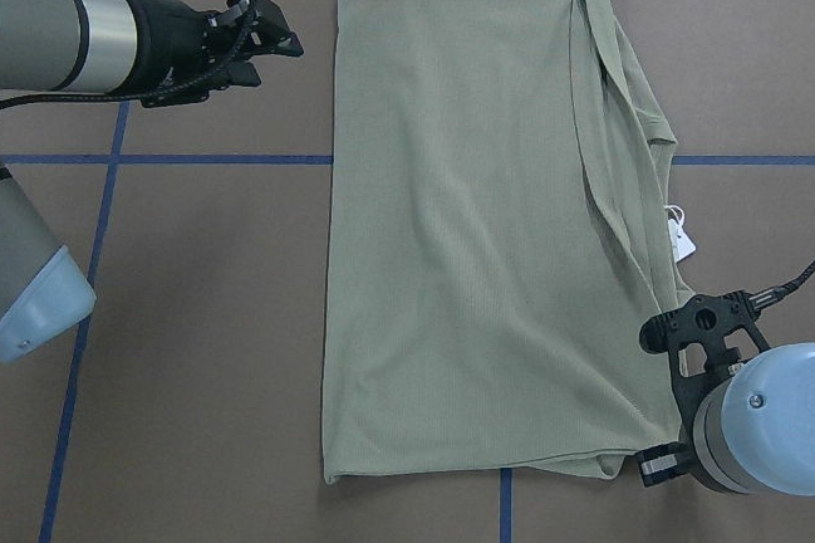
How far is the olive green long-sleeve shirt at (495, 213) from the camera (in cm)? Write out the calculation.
Edges: (324, 213), (666, 213)
Actual size ~ 33.7 cm
Size in the image = 666 - 324 = 342 px
Focal length ~ 880 px
Distance = focal length * actual size / size in the image = 880 * 33.7 / 342 = 86.7 cm
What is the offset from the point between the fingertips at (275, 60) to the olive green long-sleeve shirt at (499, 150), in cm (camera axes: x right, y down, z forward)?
19.3, 6.3, 11.6
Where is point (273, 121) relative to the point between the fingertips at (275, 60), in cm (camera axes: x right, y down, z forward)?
-4.2, 3.1, 13.5
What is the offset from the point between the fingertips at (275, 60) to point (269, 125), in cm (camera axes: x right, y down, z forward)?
-4.5, 3.5, 13.4
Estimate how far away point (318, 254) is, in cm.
85.9
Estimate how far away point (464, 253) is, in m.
0.836
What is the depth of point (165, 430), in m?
0.796
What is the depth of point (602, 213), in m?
0.862
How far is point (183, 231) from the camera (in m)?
0.866
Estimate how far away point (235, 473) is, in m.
0.787
